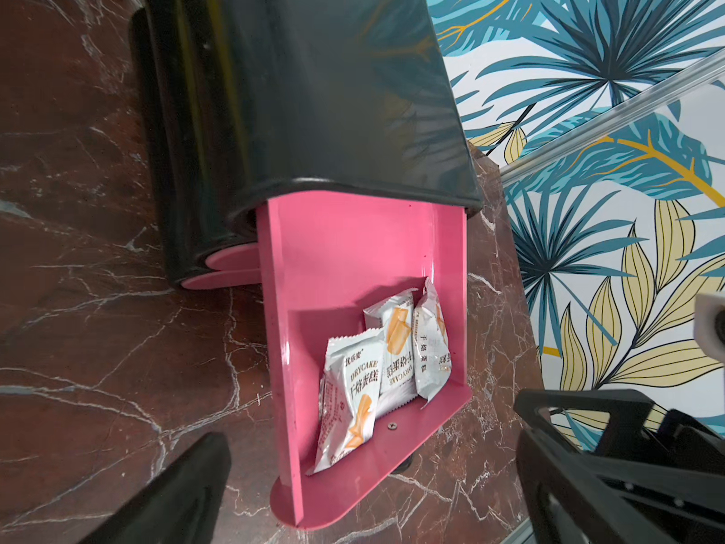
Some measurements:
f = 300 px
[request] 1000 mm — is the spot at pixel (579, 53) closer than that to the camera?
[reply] yep
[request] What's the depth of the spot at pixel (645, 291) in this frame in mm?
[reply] 589 mm
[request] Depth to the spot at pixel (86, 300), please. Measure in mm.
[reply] 210 mm
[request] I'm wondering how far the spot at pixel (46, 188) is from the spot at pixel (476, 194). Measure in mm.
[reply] 296 mm
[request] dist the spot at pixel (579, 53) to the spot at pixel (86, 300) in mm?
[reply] 768 mm
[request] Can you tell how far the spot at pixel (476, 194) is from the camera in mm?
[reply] 222 mm
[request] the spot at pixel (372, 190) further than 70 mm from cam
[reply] yep
